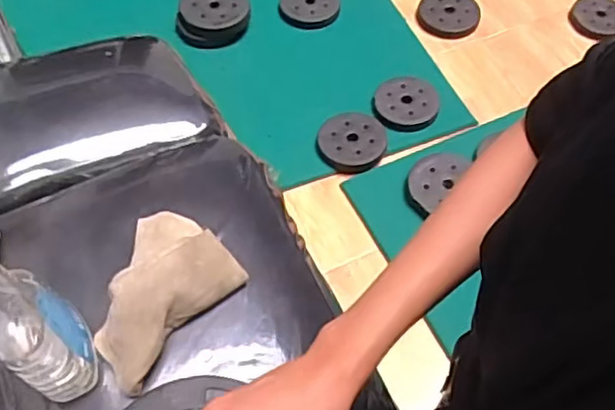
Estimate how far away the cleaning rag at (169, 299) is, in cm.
58.4
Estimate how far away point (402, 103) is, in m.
1.661
